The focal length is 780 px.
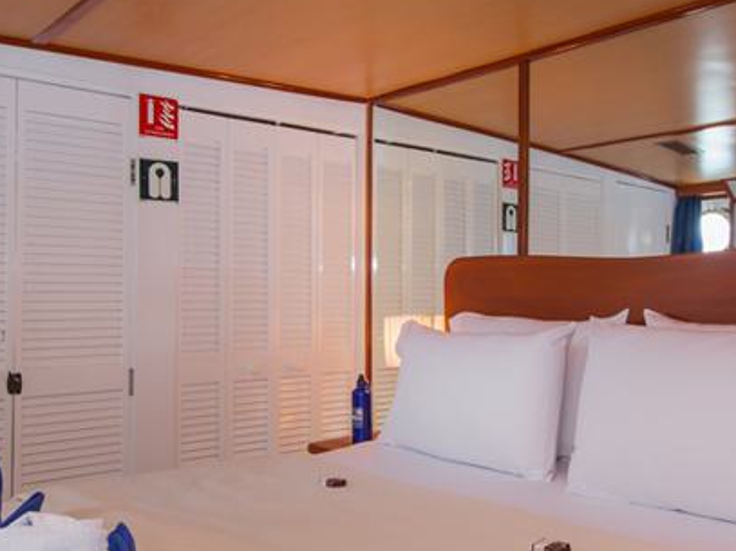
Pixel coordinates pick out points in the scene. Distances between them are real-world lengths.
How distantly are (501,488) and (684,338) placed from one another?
577mm

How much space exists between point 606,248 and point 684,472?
2.31 meters

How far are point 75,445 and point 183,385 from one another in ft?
1.51

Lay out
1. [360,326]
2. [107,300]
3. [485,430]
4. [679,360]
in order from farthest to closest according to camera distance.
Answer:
1. [360,326]
2. [107,300]
3. [485,430]
4. [679,360]

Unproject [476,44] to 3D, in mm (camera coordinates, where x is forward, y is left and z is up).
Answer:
(2847, -389, 811)

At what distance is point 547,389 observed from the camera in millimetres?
2041

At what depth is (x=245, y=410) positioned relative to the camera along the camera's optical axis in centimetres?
330

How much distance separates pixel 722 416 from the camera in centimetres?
157

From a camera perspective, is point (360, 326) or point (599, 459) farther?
point (360, 326)

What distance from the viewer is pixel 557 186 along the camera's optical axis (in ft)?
12.4

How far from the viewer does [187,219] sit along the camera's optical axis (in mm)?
3205

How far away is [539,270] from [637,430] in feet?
3.48

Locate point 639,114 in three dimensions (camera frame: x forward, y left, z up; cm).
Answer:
(329, -114, 66)

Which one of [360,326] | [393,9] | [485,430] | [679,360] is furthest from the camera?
[360,326]

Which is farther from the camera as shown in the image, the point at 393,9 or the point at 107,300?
the point at 107,300

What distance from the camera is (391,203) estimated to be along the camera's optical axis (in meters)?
3.69

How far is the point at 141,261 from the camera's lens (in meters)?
3.10

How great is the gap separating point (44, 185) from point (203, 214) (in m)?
0.60

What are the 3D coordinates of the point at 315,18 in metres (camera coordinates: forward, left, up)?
(2.68, 0.17, 0.84)

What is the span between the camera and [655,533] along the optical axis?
4.99 feet

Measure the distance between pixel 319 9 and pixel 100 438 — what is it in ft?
5.74

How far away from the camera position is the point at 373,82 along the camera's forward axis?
340 cm

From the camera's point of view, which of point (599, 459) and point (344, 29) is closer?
point (599, 459)
